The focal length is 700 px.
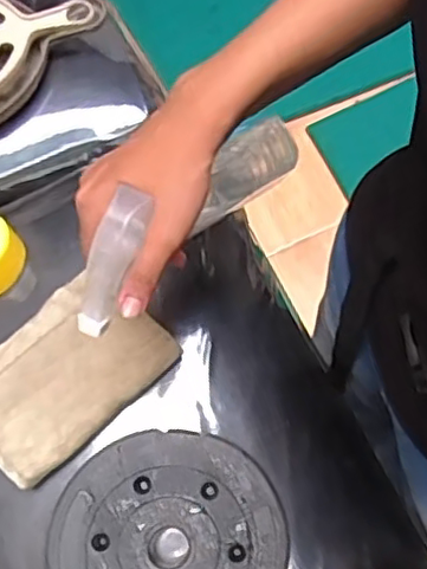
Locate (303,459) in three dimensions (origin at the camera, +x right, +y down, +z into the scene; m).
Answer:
(0.077, 0.149, 0.580)

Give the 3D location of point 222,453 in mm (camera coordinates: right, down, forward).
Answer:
(8, 131, 531)

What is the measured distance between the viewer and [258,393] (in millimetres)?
597

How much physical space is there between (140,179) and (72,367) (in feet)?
0.686

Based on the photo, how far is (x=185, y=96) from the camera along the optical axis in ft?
1.357

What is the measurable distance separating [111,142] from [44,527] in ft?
1.224

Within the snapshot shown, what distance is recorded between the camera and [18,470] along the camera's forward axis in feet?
1.764

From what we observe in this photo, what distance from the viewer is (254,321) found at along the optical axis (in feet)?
2.037

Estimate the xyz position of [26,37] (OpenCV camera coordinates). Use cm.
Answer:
(-16.7, -22.2, 70.2)

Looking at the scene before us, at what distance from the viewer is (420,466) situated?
0.518 m

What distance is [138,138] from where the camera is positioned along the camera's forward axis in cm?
42.6

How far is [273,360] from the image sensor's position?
0.611 metres

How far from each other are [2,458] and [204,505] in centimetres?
15.7

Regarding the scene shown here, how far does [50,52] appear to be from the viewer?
721 millimetres

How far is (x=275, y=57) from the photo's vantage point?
408 mm

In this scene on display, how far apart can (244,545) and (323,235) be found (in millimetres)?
863

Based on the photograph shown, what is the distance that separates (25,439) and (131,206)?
236 mm
